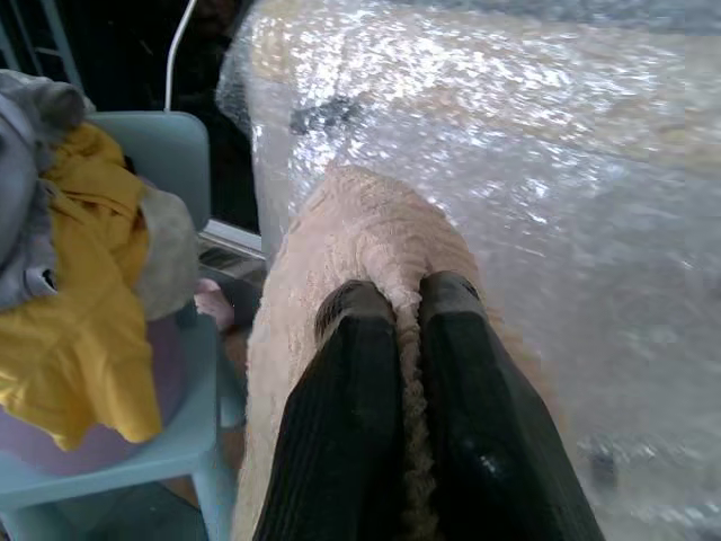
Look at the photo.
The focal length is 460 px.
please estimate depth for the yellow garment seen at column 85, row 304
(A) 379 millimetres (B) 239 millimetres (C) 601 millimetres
(A)
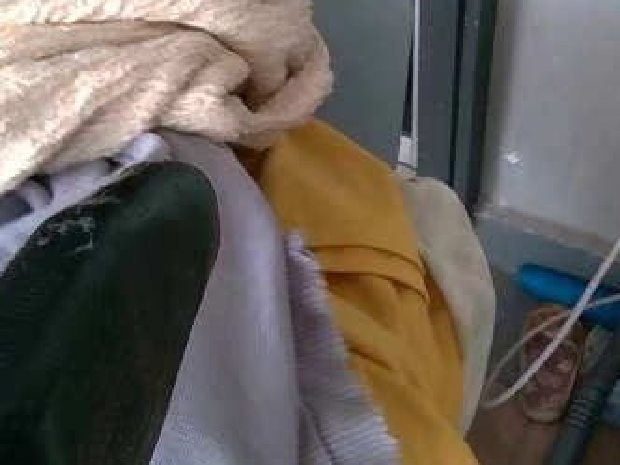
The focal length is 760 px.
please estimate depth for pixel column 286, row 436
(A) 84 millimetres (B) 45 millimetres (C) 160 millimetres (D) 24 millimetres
(C)
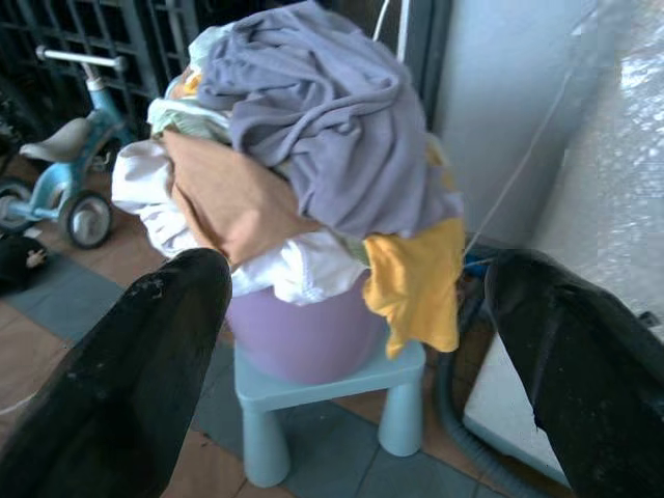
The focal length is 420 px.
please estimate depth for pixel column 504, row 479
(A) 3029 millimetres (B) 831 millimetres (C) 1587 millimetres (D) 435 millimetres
(B)
